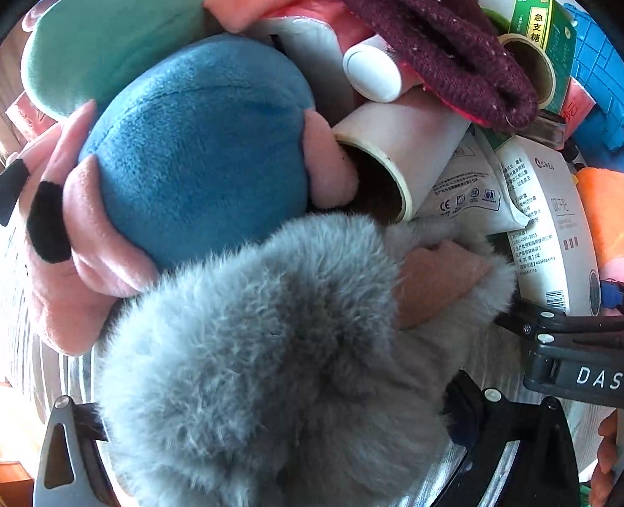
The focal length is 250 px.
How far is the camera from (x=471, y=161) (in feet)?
0.461

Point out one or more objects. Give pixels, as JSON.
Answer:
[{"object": "maroon knit", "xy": [429, 43]}, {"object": "grey fluffy toy", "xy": [264, 340]}]

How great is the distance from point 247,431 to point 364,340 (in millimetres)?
37

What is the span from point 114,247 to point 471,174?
0.628ft

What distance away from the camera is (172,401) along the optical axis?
42mm

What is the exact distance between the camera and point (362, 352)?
0.061 m

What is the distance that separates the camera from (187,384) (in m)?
0.044

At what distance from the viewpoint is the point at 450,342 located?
85 mm

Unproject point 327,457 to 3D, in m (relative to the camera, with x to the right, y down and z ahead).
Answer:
(0.004, 0.048, 0.045)

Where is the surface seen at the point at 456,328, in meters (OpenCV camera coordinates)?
(0.060, 0.030, 0.089)

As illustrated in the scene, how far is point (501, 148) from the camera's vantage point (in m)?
0.141

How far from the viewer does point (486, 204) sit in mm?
133

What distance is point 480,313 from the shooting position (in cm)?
9.4
